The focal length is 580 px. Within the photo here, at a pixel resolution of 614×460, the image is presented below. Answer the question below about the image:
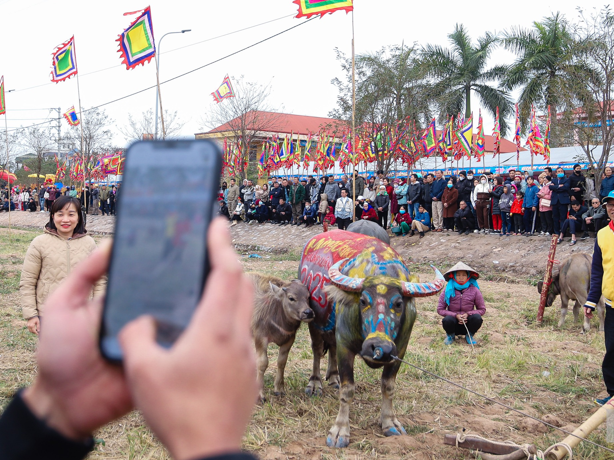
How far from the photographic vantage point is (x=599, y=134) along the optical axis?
784 inches

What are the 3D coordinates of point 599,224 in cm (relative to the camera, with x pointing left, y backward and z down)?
(-741, -1455, -15)

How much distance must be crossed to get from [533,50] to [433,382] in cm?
2695

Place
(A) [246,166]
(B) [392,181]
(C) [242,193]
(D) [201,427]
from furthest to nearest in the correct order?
(A) [246,166] → (C) [242,193] → (B) [392,181] → (D) [201,427]

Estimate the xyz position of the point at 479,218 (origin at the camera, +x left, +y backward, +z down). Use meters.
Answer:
(-5.33, -17.89, -0.36)

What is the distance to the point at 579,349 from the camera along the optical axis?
8.07 metres

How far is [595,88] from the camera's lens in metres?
18.5

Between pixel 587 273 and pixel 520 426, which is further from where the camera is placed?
pixel 587 273

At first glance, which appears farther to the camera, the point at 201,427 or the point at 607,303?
the point at 607,303

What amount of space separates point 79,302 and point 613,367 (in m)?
6.28

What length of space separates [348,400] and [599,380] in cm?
342

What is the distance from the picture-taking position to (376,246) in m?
5.57

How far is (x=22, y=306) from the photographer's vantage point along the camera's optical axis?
532cm

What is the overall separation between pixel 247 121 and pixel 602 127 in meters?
21.1

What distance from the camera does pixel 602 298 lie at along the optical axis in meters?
9.42

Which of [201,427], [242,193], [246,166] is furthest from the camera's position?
[246,166]

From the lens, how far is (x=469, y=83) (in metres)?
34.0

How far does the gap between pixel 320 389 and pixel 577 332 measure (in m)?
4.89

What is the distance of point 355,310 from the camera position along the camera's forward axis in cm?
520

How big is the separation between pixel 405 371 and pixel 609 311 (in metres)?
2.37

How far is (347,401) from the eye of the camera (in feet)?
17.0

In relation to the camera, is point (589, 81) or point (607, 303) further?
point (589, 81)

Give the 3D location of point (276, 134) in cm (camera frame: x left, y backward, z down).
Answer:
(192, -3740, -614)
